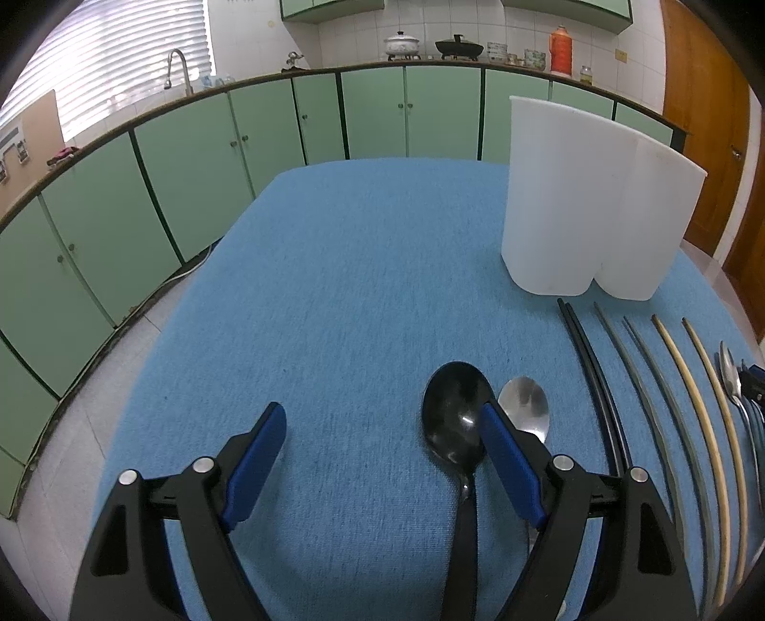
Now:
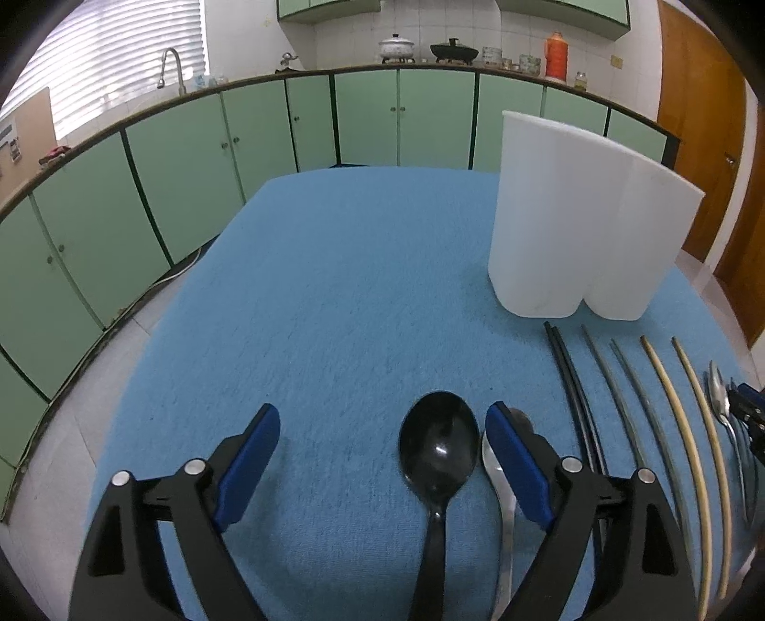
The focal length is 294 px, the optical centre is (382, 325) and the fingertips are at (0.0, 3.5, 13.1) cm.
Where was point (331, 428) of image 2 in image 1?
[349, 404]
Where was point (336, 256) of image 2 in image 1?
[348, 241]
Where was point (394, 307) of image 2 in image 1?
[409, 288]
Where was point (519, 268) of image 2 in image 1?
[530, 247]
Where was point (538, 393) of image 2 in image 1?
[555, 368]
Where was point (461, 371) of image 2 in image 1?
[478, 347]
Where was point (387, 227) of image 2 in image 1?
[397, 213]
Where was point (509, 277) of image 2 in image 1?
[522, 256]
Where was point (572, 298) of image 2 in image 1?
[584, 277]
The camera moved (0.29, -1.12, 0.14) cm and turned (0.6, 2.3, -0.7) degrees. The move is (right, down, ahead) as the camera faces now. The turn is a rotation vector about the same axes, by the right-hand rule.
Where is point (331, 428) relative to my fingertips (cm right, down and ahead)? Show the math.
In image 1: (349, 404)
Lens distortion: too large to triangulate
Estimated depth ≈ 13.3 cm
Right of the camera ≈ -2.4 cm
Down from the camera ≈ 5.0 cm
From the fingertips = (right, down, depth) − fingertips = (-2.4, 5.0, 13.3) − (0.0, 3.5, 13.1) = (-2.4, 1.5, 0.2) cm
Between the fingers? maybe
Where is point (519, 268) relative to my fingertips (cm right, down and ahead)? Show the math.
In image 1: (530, 247)
Lens distortion: too large to triangulate
Estimated depth ≈ 16.3 cm
Right of the camera ≈ 8.4 cm
Down from the camera ≈ -3.5 cm
From the fingertips = (right, down, depth) − fingertips = (8.4, -3.5, 16.3) − (0.0, 3.5, 13.1) = (8.4, -7.0, 3.2) cm
Between the fingers? no
